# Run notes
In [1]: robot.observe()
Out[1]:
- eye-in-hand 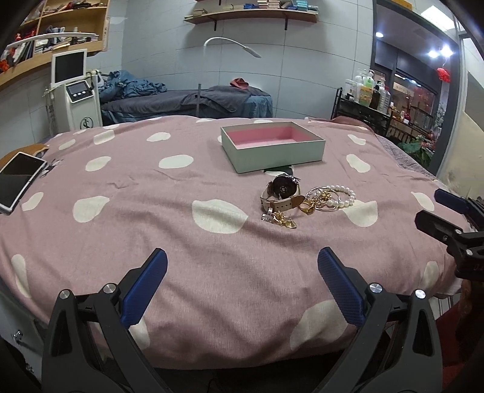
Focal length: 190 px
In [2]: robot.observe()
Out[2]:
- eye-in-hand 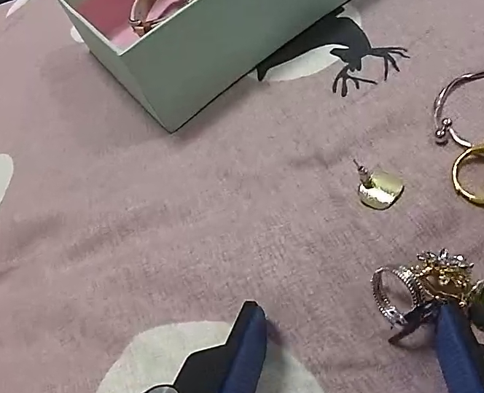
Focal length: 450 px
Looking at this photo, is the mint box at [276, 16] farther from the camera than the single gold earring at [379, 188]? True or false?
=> true
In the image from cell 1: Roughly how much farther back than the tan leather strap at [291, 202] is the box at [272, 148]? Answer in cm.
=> The extra depth of the box at [272, 148] over the tan leather strap at [291, 202] is 9.8 centimetres.
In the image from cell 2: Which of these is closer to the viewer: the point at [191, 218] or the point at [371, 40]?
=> Comparing how far the point at [191, 218] and the point at [371, 40] are from the camera, the nearer is the point at [191, 218].
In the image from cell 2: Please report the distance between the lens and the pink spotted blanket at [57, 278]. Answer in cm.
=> From the look of it, the pink spotted blanket at [57, 278] is 16.3 centimetres from the camera.
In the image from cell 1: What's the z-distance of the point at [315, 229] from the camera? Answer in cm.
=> Relative to the camera, the point at [315, 229] sits at a depth of 21.5 centimetres.
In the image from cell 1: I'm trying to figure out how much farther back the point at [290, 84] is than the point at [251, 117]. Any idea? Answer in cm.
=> The additional distance from the camera to the point at [290, 84], beyond the point at [251, 117], is 27.5 centimetres.
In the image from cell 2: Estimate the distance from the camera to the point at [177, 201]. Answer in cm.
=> The point at [177, 201] appears at a camera distance of 17.0 centimetres.
